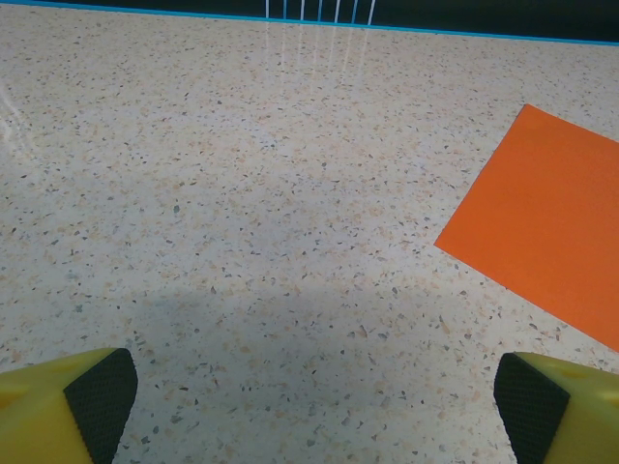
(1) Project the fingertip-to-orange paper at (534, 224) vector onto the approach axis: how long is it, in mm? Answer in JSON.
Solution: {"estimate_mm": 141}
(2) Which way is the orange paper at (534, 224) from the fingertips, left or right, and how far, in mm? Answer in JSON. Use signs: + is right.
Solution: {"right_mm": 134}
